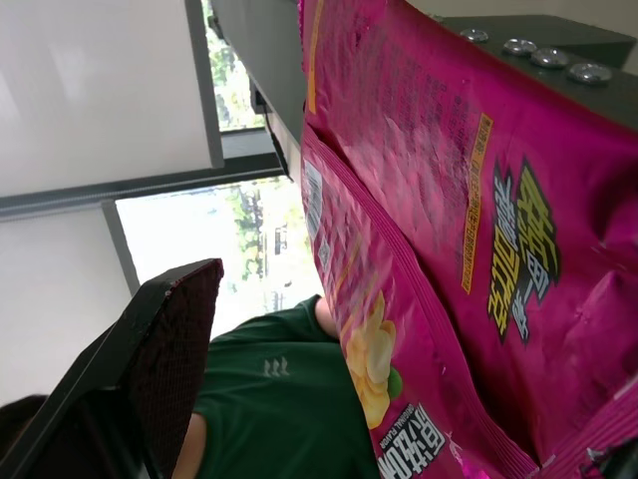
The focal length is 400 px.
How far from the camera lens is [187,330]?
3.15 inches

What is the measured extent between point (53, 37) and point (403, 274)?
1038 millimetres

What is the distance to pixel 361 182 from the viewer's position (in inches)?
5.01

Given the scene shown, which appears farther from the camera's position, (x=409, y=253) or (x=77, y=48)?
(x=77, y=48)

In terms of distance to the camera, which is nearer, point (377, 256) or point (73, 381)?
point (73, 381)

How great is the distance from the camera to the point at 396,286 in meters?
0.107

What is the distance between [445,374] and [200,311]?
2.21 inches

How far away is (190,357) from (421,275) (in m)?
0.056

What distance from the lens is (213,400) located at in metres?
0.706

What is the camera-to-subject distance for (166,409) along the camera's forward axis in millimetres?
71

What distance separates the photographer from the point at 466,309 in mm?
86

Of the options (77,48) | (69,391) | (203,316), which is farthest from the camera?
(77,48)

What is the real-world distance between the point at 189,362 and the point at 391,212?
0.211ft

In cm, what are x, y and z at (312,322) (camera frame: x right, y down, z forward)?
(-1.5, 17.9, 86.0)

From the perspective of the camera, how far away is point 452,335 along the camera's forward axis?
0.082 meters

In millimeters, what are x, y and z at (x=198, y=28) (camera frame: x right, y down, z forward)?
(-269, -474, 874)

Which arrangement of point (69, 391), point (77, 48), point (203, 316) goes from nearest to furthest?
point (69, 391)
point (203, 316)
point (77, 48)

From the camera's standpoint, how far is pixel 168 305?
2.85 inches

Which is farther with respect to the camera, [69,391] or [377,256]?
[377,256]

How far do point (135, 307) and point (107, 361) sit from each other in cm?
1.2

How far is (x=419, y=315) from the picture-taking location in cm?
9.7

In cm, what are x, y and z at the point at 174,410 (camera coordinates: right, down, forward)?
(-2.7, 3.2, 7.4)
